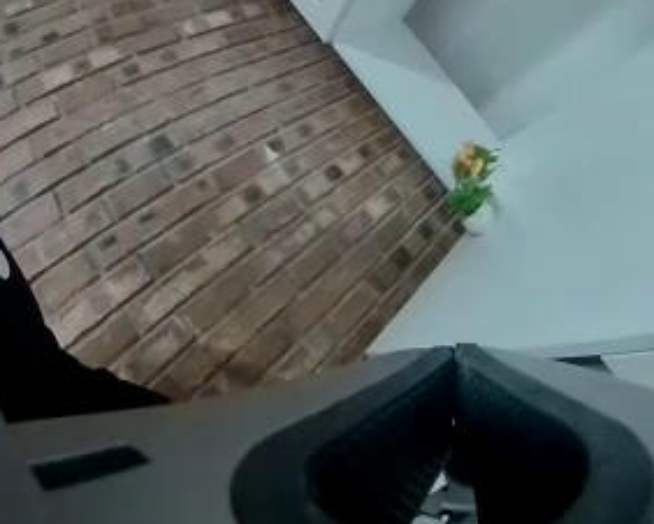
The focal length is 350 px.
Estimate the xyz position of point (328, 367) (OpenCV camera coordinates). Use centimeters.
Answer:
(-0.3, 19.4, 67.7)

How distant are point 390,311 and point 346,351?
0.122m

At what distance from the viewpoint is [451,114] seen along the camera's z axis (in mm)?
723

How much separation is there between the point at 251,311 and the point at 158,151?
337 millimetres

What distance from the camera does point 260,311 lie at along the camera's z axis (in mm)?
663

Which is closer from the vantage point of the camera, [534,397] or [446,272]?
[534,397]

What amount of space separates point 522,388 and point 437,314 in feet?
1.364

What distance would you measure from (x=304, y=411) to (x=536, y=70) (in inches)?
33.70

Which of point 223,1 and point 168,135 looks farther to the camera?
point 223,1

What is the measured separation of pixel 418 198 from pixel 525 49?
1.473ft

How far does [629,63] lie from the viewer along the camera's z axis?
15.95 inches

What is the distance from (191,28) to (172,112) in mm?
226

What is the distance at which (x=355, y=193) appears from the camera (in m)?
0.771

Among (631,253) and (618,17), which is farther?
(618,17)

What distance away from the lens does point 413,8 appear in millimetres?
744

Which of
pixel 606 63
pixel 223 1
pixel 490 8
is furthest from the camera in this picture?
pixel 223 1

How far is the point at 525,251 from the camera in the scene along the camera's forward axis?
396mm

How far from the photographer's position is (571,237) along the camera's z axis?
0.324 meters

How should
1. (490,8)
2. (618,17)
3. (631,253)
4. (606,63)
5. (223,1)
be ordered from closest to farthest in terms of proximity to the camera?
(631,253) → (618,17) → (606,63) → (490,8) → (223,1)

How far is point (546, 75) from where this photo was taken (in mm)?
610

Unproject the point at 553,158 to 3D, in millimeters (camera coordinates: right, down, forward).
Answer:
(424, -186, 550)

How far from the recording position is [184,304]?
62.6 centimetres

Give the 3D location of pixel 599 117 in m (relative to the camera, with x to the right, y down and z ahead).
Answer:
(0.520, -0.269, 0.498)
